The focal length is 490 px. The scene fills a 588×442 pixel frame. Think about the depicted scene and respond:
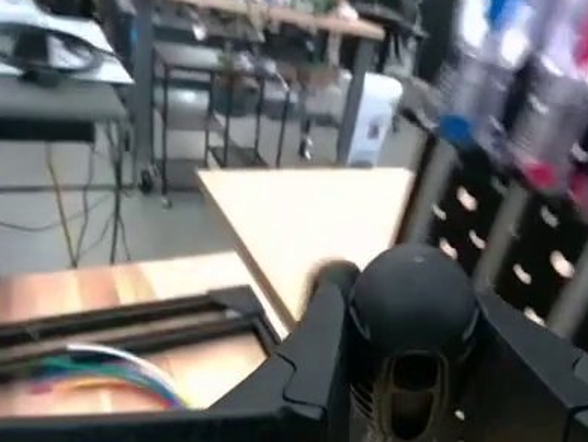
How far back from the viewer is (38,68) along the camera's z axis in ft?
2.65

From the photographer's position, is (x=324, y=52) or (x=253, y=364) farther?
(x=324, y=52)

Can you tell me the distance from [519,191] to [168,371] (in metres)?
0.49

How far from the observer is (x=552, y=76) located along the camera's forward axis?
0.14 metres

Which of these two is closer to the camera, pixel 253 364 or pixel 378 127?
pixel 253 364

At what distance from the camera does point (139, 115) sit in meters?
2.52

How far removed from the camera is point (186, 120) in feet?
8.80

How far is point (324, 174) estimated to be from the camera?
120.8 centimetres

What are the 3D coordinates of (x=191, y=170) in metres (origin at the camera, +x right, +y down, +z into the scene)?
(-0.535, -0.269, 2.740)

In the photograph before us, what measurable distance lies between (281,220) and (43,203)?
1.78 m

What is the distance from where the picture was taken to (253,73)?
260.0cm

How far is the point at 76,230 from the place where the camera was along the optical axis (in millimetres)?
2195

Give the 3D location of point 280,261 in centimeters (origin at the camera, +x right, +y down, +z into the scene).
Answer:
(-1.9, 6.7, 82.8)

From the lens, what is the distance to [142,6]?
7.383ft

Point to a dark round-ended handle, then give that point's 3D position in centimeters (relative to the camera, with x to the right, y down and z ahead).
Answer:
(410, 306), at (2.1, 1.5, 8.6)

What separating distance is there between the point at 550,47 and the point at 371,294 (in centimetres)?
10.3

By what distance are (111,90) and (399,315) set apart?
84.6 cm

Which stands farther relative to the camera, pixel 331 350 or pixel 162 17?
pixel 162 17
